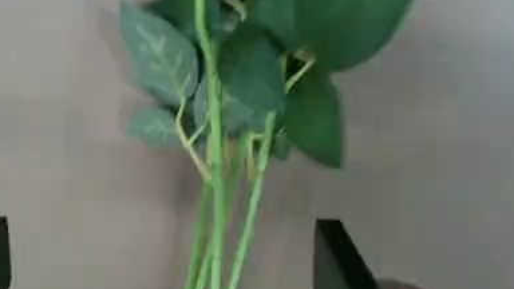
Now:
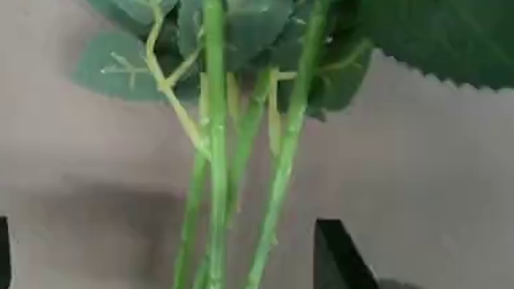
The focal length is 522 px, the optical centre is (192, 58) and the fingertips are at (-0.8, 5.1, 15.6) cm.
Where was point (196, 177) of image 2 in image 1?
[204, 195]
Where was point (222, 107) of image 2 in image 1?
[220, 156]
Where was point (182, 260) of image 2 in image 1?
[196, 247]
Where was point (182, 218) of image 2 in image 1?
[196, 218]
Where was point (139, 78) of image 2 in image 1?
[169, 135]
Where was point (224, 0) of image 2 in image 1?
[220, 98]
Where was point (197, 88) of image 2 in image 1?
[205, 143]
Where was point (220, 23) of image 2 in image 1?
[218, 110]
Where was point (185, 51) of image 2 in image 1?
[198, 123]
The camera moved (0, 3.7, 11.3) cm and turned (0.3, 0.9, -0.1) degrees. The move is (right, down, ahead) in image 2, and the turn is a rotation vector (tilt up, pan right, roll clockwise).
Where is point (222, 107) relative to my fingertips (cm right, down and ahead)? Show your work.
Same point in image 1: (220, 156)
Lens distortion: small
Corrected for the turn = (220, 156) rotated by (-0.3, -0.9, 0.1) degrees = (212, 159)
Disparity in y = 159 − 107 = 52 px
Pixels from centre = 159 − 58 = 101 px
Depth = (focal length × move down − pixels from centre × move ahead) / disparity = (522 × 3.7 − 101 × 11.3) / 52 = (1931.4 − 1141.3) / 52 = 790.1 / 52 = 15.2 cm
Right of the camera = (x − centre x) × depth / focal length = (222 − 192) × 15.2 / 522 = 0.9 cm
Down from the camera = (y − centre y) × depth / focal length = (107 − 58) × 15.2 / 522 = 1.4 cm
Offset = (right, down, depth) − fingertips = (0.9, 1.4, 15.2) − (-0.8, 5.1, 15.6) = (1.7, -3.7, -0.4) cm
Would closing now pinch that exact spot? no
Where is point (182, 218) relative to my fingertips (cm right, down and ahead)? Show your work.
Same point in image 1: (196, 218)
Lens distortion: small
Corrected for the turn = (196, 218) rotated by (-0.3, -0.9, 0.1) degrees = (188, 221)
Disparity in x = 188 − 182 = 6 px, too small to triangulate
Estimated depth ≈ 19.9 cm
Right of the camera = (x − centre x) × depth / focal length = (182 − 192) × 19.9 / 522 = -0.4 cm
Down from the camera = (y − centre y) × depth / focal length = (218 − 58) × 19.9 / 522 = 6.1 cm
Offset = (right, down, depth) − fingertips = (-0.4, 6.1, 19.9) − (-0.8, 5.1, 15.6) = (0.4, 1.0, 4.3) cm
Would closing now pinch that exact spot? no
